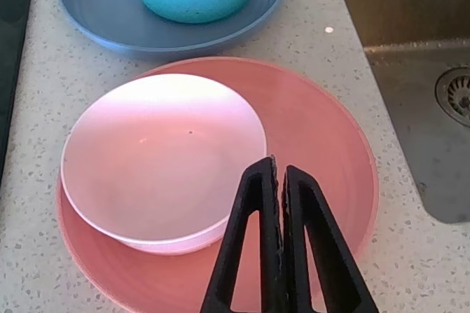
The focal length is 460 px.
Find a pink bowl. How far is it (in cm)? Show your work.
Position in the image: (164, 144)
Endpoints: (116, 238), (203, 77)
Span in the image = sqrt((203 - 116)**2 + (238 - 77)**2) = 183 px
Actual span ~ 11.8 cm
Distance from the camera = focal length * actual span / span in the image = 460 * 11.8 / 183 = 29.7 cm
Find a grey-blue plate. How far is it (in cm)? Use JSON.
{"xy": [111, 17], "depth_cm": 39.3}
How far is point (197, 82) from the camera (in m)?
0.300
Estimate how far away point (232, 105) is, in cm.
29.3
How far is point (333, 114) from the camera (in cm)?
32.0
